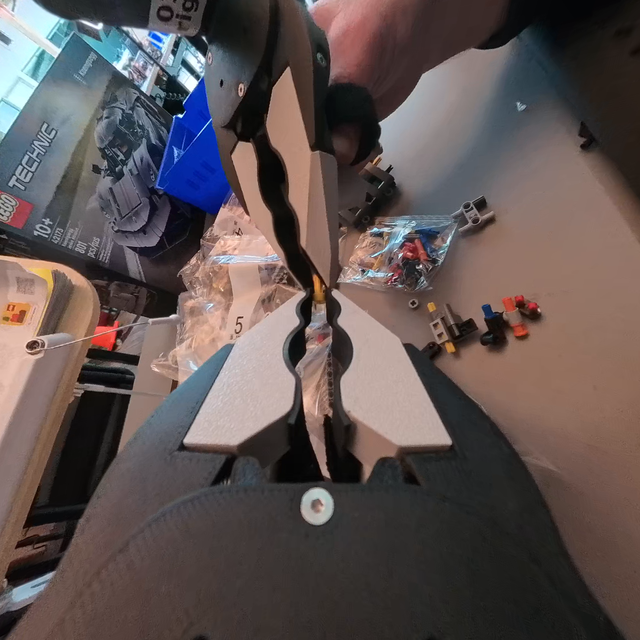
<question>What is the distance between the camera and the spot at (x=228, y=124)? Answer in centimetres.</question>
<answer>It's about 16.0 cm away.</answer>
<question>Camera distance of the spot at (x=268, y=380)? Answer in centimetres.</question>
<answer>That's 8.0 cm.</answer>
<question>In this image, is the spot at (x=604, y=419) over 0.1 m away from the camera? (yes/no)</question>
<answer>yes</answer>
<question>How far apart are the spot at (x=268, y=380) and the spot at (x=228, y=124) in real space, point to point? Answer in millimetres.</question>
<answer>About 161 mm, straight-line.</answer>
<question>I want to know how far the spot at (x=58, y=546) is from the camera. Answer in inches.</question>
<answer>Maybe 63.1 in.</answer>
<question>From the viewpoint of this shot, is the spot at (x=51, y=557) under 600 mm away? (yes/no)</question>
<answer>no</answer>
